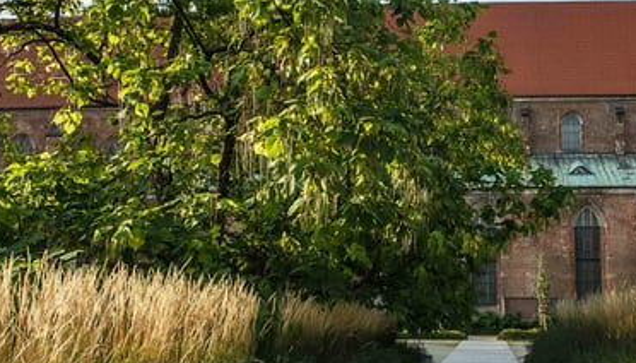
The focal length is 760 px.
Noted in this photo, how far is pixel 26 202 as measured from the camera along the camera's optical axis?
26.8 feet

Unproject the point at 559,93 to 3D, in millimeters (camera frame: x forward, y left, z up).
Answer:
(34585, -11421, 4205)

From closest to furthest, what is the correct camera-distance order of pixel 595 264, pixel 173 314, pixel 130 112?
1. pixel 173 314
2. pixel 130 112
3. pixel 595 264

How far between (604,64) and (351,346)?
30203 mm

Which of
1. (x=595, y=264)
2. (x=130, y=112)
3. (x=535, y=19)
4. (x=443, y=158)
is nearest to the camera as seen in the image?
(x=130, y=112)

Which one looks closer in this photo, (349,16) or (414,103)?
(349,16)

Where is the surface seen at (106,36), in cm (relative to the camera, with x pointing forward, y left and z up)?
(1034, 259, 181)

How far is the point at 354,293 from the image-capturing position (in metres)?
10.8

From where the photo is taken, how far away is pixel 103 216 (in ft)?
24.9

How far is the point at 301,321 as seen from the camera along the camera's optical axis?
7.66m

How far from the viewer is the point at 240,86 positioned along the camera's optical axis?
893 cm

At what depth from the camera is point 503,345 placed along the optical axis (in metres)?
23.2

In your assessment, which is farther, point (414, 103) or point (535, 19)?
point (535, 19)

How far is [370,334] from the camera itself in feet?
34.9

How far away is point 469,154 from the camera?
1148 cm

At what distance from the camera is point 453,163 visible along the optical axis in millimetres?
11254

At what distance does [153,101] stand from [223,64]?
99 centimetres

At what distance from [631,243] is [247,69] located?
2755 centimetres

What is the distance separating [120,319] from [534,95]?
32104 mm

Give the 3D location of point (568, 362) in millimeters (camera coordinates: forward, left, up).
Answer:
(8476, -2941, -2132)

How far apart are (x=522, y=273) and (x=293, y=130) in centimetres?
2732

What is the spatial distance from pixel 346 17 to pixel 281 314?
2951 mm

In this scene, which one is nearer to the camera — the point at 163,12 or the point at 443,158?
the point at 163,12
